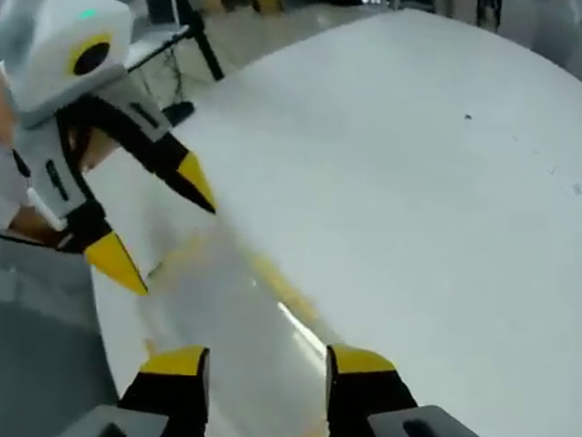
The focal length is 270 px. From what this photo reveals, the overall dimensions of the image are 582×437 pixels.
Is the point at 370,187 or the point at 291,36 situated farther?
the point at 291,36

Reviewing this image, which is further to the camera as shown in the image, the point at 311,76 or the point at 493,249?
the point at 311,76

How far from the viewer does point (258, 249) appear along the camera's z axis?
282 mm

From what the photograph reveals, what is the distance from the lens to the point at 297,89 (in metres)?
0.46

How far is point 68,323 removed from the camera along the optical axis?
243mm

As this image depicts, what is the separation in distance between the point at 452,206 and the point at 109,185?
21.59 inches

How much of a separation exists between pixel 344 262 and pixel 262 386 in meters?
0.14

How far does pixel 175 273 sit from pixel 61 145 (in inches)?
8.02

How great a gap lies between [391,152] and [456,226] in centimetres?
12.7

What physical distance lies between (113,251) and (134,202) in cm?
28.9

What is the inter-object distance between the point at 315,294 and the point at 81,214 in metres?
0.20

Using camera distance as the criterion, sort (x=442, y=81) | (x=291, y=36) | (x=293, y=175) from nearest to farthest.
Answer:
1. (x=293, y=175)
2. (x=442, y=81)
3. (x=291, y=36)

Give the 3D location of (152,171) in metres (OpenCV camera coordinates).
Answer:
(-0.100, -0.035, 0.178)

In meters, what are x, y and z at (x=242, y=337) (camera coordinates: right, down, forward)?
(-0.043, 0.109, 0.231)

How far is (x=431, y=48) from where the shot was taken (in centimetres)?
49.3

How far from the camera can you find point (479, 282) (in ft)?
0.68

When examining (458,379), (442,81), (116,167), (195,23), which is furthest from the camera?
(195,23)

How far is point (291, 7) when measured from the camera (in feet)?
11.64

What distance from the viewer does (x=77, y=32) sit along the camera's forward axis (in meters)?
0.07

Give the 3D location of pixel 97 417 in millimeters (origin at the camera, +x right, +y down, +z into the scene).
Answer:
(-47, 51, 41)

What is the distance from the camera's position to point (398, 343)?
0.20 meters

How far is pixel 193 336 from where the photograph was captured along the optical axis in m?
0.24

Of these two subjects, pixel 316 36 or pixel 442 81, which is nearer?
pixel 442 81
